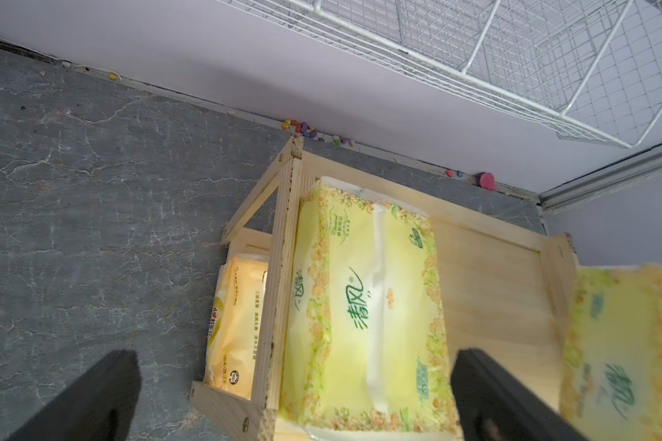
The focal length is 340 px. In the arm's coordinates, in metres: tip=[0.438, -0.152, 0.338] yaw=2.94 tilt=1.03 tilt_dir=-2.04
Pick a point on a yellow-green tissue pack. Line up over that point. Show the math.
Yellow-green tissue pack: pixel (366, 389)
Spot straight below the gripper: (166, 373)
Error right in the image: about 0.076 m
Error up in the image: about -0.008 m
Image right, in the arm's axes = (cos(yaw), sin(yaw)) = (cos(2.94), sin(2.94)) = (-0.980, 0.200)
Image up, in the arm's axes = (-sin(yaw), cos(yaw)) = (-0.200, -0.980)
Move = error right * image right + error up * image up = 0.076 * (-0.980, 0.200) + (-0.008) * (-0.200, -0.980) = (-0.073, 0.023) m
New position = tip + move = (0.438, -0.152) + (-0.073, 0.023) = (0.365, -0.129) m
Length of the move = sqrt((-0.073)^2 + 0.023^2) = 0.077 m
Lined up already (within 0.02 m)? 0.077 >= 0.02, so no
